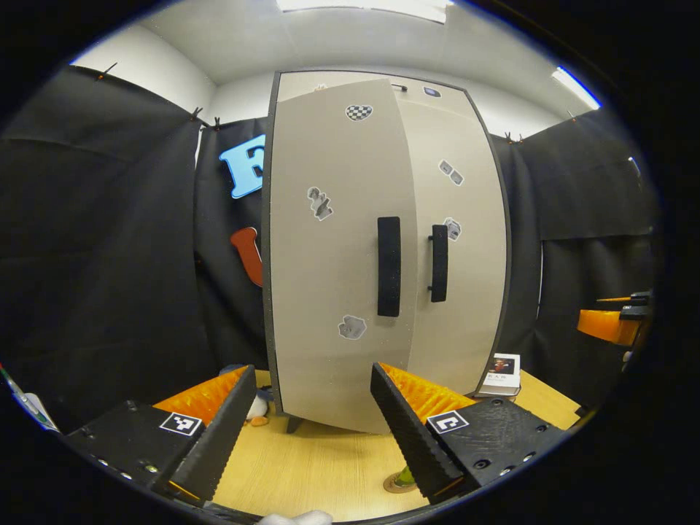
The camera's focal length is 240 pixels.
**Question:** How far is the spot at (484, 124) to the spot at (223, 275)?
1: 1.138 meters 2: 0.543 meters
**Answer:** 1

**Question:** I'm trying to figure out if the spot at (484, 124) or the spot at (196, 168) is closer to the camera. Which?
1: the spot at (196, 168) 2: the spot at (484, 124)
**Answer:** 2

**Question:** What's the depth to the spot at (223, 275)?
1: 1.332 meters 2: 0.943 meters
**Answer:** 2

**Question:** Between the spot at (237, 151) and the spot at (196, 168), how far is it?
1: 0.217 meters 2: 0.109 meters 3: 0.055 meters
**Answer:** 1

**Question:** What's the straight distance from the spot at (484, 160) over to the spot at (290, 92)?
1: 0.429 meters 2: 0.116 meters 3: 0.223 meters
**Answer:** 1

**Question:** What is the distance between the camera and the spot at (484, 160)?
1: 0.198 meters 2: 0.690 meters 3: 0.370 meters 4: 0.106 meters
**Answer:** 3

